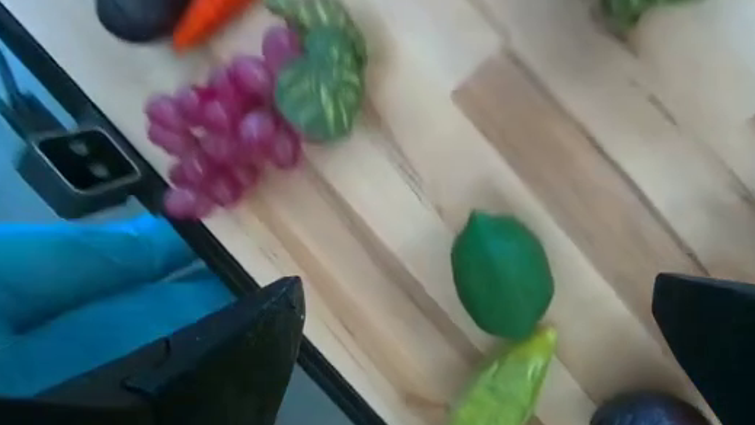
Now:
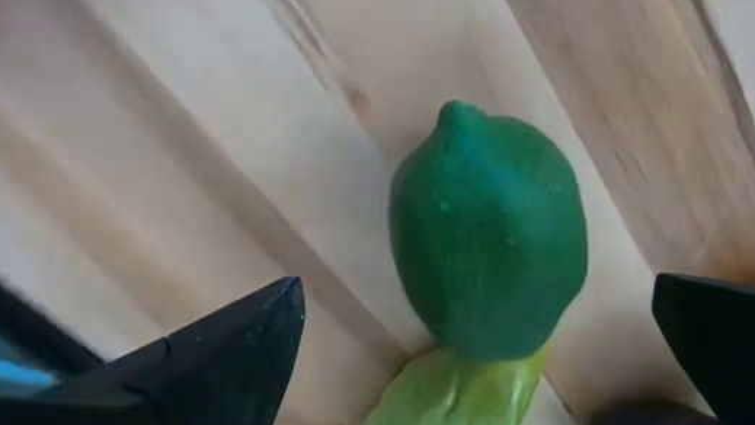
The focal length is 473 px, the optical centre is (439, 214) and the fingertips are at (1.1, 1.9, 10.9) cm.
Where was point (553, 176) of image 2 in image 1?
[524, 242]
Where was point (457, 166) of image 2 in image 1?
[475, 239]
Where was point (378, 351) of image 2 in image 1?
[464, 353]
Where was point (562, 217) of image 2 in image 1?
[531, 263]
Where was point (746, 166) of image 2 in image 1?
[658, 230]
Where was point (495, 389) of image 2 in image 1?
[519, 361]
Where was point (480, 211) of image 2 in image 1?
[483, 261]
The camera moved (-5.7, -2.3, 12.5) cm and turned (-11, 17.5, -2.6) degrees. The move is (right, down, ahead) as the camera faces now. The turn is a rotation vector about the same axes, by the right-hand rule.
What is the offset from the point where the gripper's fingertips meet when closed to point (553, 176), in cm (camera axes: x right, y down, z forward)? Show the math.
Same point in image 1: (524, 242)
Lens distortion: small
With the camera's turn undone = (524, 242) rotated by (11, -17.5, 2.6) degrees = (379, 151)
Parallax in x = 379 - 553 = -174 px
Pixels from centre = 379 - 439 = -60 px
Depth = (focal length · move right - pixels from centre · move ahead) / parallax = (473 · (-5.7) - (-60) · 12.5) / (-174) = (-2696.1 - (-750)) / (-174) = -1946.1 / (-174) = 11.2 cm
Right of the camera = (x - centre x) · depth / focal length = (553 - 439) · 11.2 / 473 = 2.7 cm
Down from the camera = (y - centre y) · depth / focal length = (176 - 214) · 11.2 / 473 = -0.9 cm
From the fingertips = (right, down, depth) - fingertips = (2.7, -0.9, 11.2) - (1.1, 1.9, 10.9) = (1.6, -2.8, 0.3) cm
Would closing now pinch that exact spot? no
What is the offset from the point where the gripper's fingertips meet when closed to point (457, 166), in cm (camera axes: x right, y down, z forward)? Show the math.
Same point in image 1: (475, 239)
Lens distortion: small
With the camera's turn undone = (475, 239) rotated by (11, -17.5, 2.6) degrees = (329, 145)
Parallax in x = 329 - 457 = -128 px
Pixels from centre = 329 - 439 = -110 px
Depth = (focal length · move right - pixels from centre · move ahead) / parallax = (473 · (-5.7) - (-110) · 12.5) / (-128) = (-2696.1 - (-1375)) / (-128) = -1321.1 / (-128) = 10.3 cm
Right of the camera = (x - centre x) · depth / focal length = (457 - 439) · 10.3 / 473 = 0.4 cm
Down from the camera = (y - centre y) · depth / focal length = (166 - 214) · 10.3 / 473 = -1.0 cm
From the fingertips = (right, down, depth) - fingertips = (0.4, -1.0, 10.3) - (1.1, 1.9, 10.9) = (-0.7, -2.9, -0.6) cm
Would closing now pinch that exact spot? no
